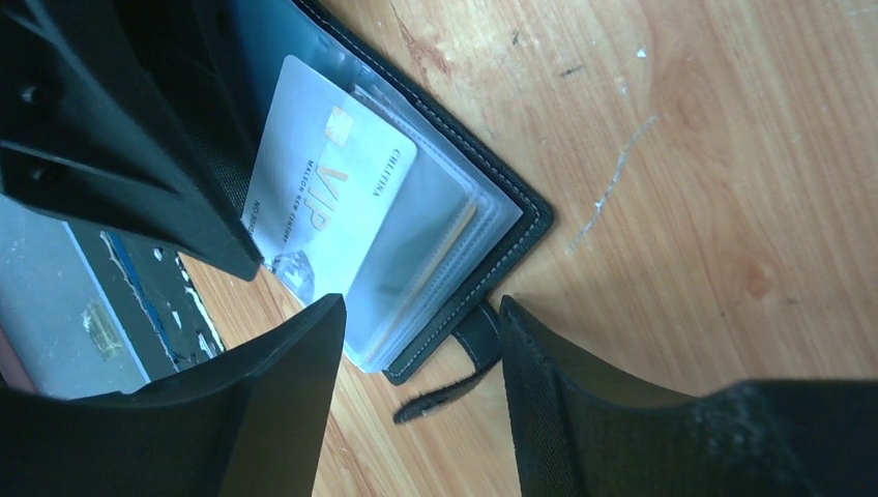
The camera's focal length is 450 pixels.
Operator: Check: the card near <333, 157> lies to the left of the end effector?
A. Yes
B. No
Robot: A
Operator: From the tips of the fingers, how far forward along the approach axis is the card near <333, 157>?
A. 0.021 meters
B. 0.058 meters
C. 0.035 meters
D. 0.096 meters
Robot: C
